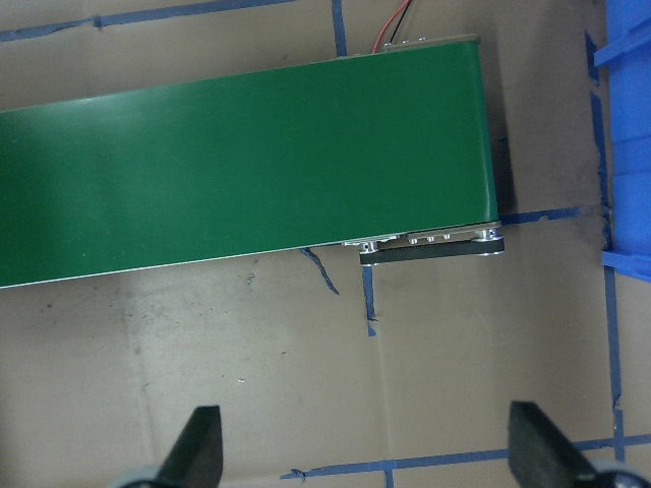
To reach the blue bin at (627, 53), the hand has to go right.
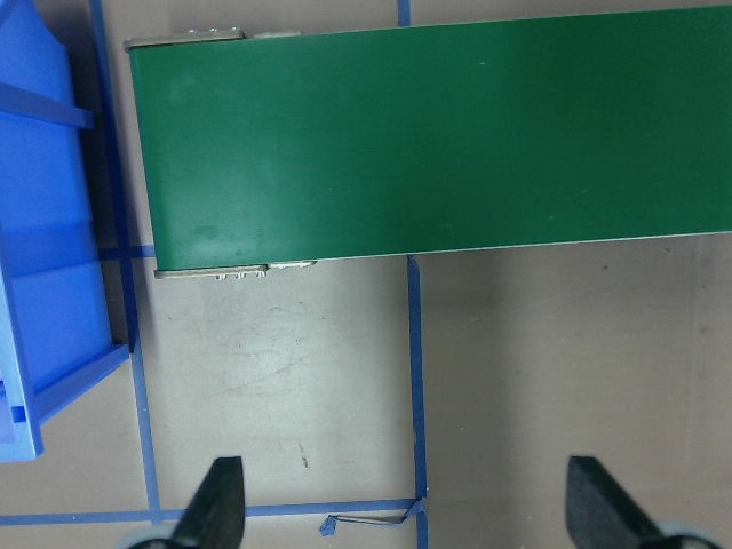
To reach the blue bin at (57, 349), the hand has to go left.
